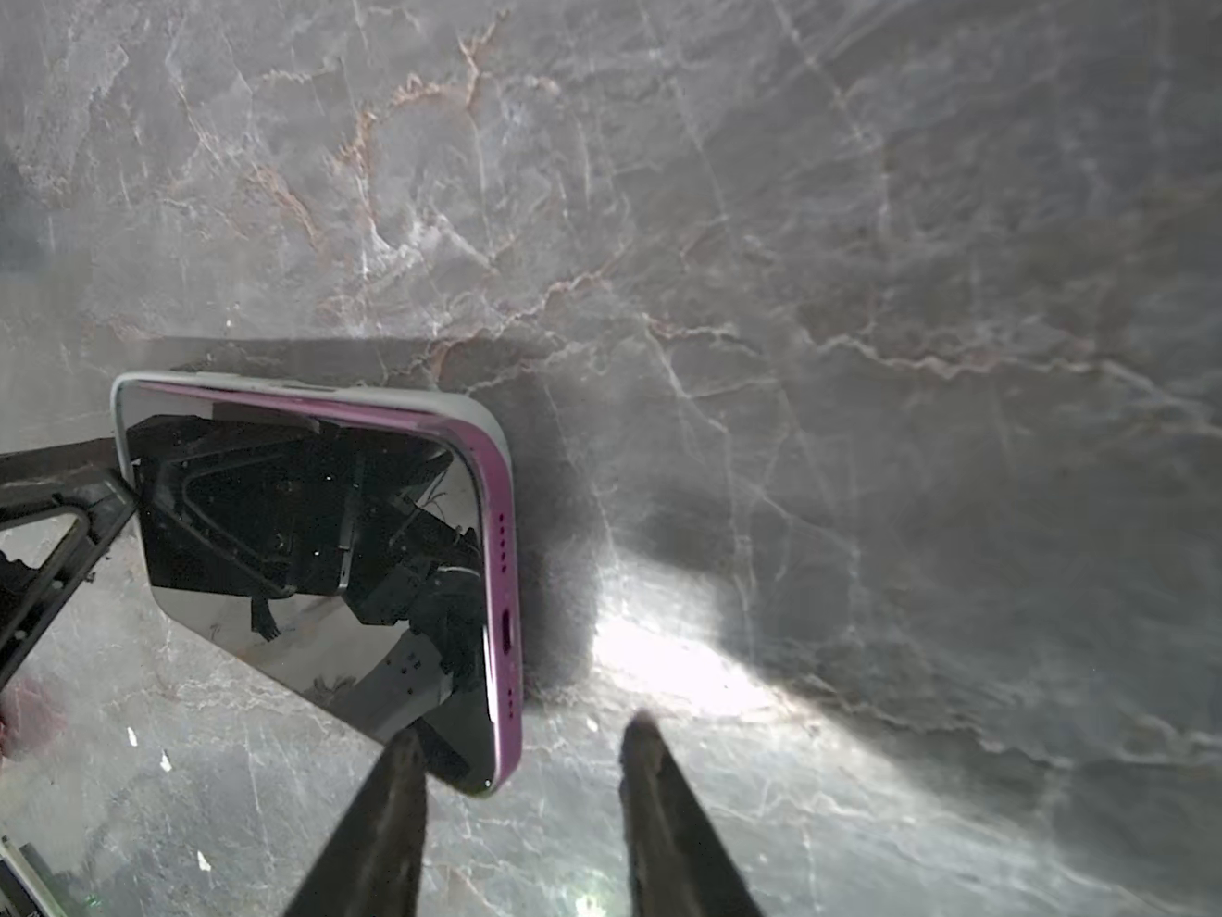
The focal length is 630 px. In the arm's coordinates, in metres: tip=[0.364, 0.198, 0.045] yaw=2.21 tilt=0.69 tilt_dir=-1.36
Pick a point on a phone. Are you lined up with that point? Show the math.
Phone: pixel (326, 508)
Where the gripper would land if it went straight down: (616, 661)
Offset right in the picture ≈ -0.066 m
Offset up in the picture ≈ 0.019 m
Picture right, in the arm's axes = (cos(yaw), sin(yaw)) = (cos(2.21), sin(2.21)) = (-0.597, 0.803)
Picture up, in the arm's axes = (-sin(yaw), cos(yaw)) = (-0.803, -0.597)
Move = offset right × picture right + offset up × picture up = -0.066 × (-0.597, 0.803) + 0.019 × (-0.803, -0.597) = (0.024, -0.064) m
Target = tip + move = (0.364, 0.198) + (0.024, -0.064) = (0.388, 0.134) m
Length of the move = √(0.024² + (-0.064)²) = 0.068 m
Lined up (within 0.02 m)? 0.068 ≥ 0.02, so no
